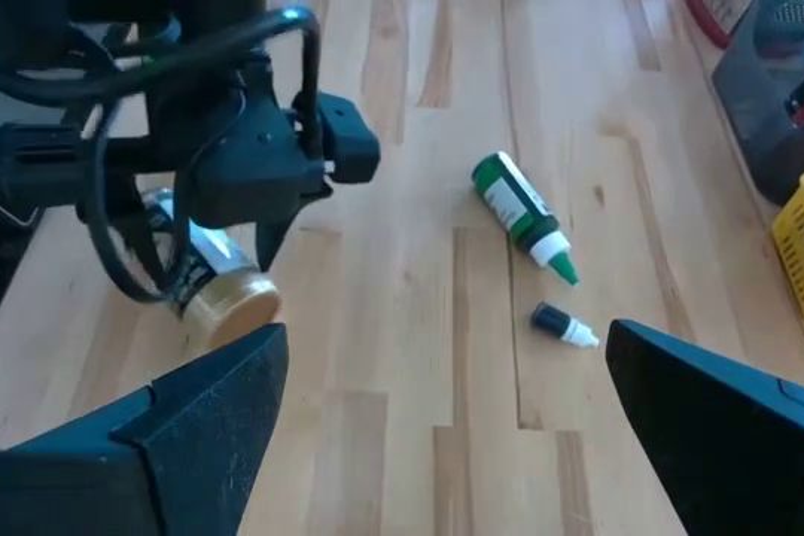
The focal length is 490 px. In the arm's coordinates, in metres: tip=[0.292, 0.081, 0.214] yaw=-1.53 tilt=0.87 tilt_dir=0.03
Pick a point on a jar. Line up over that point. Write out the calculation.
Jar: at (218, 291)
Where the gripper would land: (425, 467)
Error right in the picture ≈ -0.126 m
Error up in the picture ≈ 0.090 m
Picture right, in the arm's axes = (cos(yaw), sin(yaw)) = (cos(-1.53), sin(-1.53)) = (0.041, -0.999)
Picture up, in the arm's axes = (-sin(yaw), cos(yaw)) = (0.999, 0.041)
Move = error right × picture right + error up × picture up = -0.126 × (0.041, -0.999) + 0.090 × (0.999, 0.041) = (0.085, 0.130) m
Target = tip + move = (0.292, 0.081) + (0.085, 0.130) = (0.377, 0.211) m
Distance to move = √(0.085² + 0.130²) = 0.155 m
Lined up before the move (within 0.02 m)? 0.155 ≥ 0.02, so no
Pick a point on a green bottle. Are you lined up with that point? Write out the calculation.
Green bottle: at (518, 209)
Where the gripper would land: (425, 467)
Error right in the picture ≈ 0.070 m
Error up in the picture ≈ 0.178 m
Picture right, in the arm's axes = (cos(yaw), sin(yaw)) = (cos(-1.53), sin(-1.53)) = (0.041, -0.999)
Picture up, in the arm's axes = (-sin(yaw), cos(yaw)) = (0.999, 0.041)
Move = error right × picture right + error up × picture up = 0.070 × (0.041, -0.999) + 0.178 × (0.999, 0.041) = (0.181, -0.063) m
Target = tip + move = (0.292, 0.081) + (0.181, -0.063) = (0.473, 0.018) m
Distance to move = √(0.181² + (-0.063)²) = 0.192 m
Lined up (within 0.02 m)? 0.192 ≥ 0.02, so no
